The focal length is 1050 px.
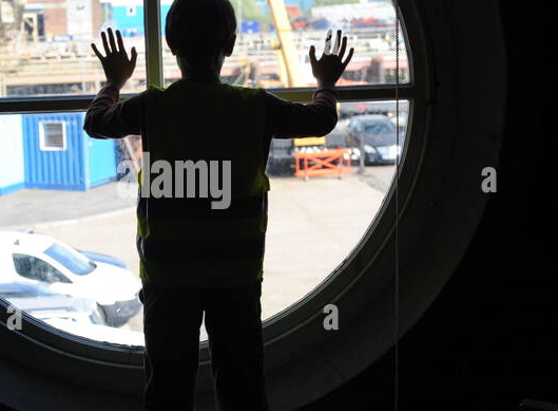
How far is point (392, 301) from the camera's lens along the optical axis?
10.8ft

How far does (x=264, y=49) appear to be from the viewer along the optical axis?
3.21m

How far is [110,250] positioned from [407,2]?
3.90ft

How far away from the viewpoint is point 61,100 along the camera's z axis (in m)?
3.12

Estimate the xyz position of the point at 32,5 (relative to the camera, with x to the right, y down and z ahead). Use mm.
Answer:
(-737, -596, 3094)

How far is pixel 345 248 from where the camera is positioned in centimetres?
338

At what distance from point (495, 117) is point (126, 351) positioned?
1.34m

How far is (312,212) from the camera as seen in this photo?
334 centimetres

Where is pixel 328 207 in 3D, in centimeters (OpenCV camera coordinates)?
(15, 1, 336)

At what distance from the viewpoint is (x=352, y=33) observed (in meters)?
3.28

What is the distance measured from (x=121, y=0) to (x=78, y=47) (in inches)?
7.5

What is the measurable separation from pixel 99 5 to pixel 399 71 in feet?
3.09

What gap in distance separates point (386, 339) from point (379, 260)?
0.95 feet

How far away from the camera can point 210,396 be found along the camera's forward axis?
130 inches

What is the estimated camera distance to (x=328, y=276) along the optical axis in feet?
11.1

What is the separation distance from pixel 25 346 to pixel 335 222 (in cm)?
106

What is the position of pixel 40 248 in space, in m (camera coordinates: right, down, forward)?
(-0.75, 0.14, 3.24)

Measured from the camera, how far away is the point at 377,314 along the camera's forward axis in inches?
130
